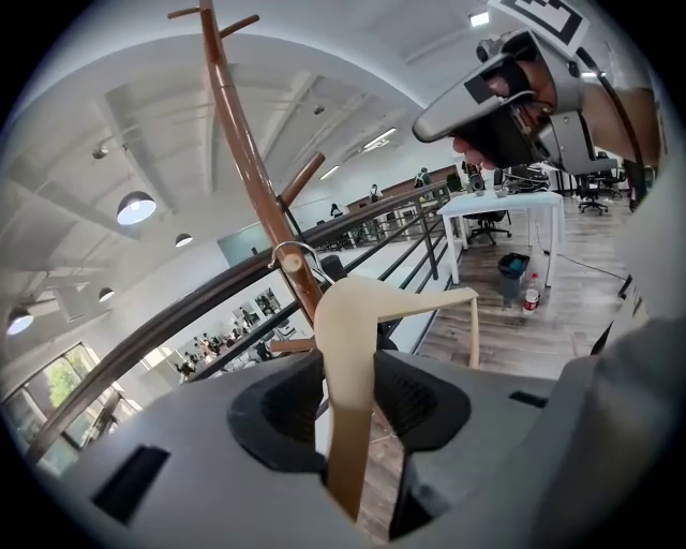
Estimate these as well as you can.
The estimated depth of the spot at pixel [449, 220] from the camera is 1.25m.
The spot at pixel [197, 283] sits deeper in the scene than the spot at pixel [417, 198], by 2.76m.
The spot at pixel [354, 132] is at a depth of 4.10m.
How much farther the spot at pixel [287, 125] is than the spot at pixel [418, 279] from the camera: 1.35m.
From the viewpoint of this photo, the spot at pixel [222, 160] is 3.10m away.
